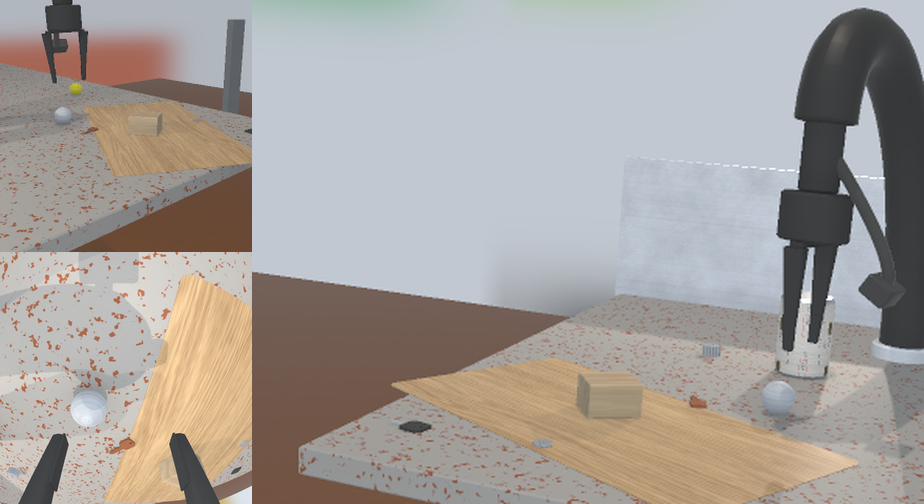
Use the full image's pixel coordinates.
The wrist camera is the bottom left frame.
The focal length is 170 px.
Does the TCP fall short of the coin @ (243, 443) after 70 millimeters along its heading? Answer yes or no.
yes
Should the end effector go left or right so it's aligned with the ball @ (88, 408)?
left
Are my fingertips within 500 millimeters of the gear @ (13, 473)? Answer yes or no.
yes
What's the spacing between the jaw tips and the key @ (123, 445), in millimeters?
147 millimeters
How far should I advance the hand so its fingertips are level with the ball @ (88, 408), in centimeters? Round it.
6 centimeters
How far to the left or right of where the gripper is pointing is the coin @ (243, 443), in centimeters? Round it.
26 centimeters right
